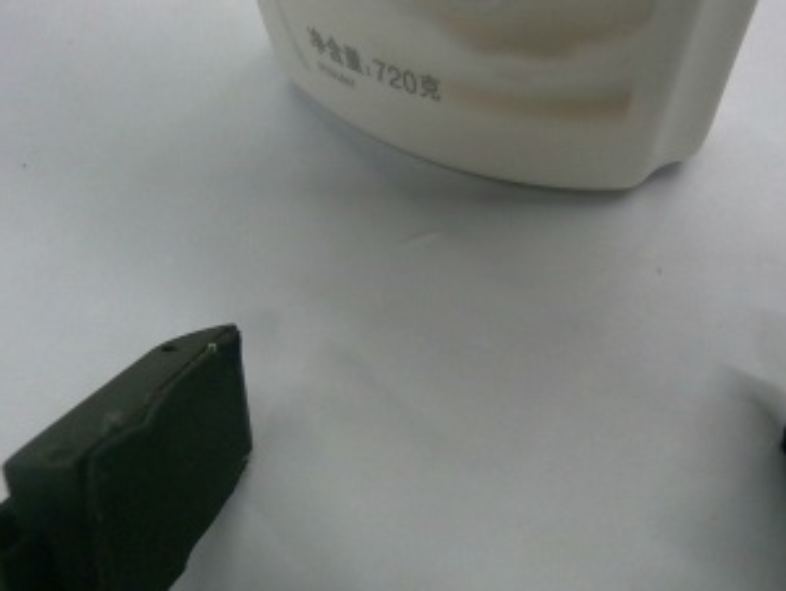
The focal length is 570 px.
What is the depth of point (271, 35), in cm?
12.0
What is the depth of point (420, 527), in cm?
9.2
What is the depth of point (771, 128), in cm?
12.8
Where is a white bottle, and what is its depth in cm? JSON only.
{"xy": [537, 92], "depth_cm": 9.5}
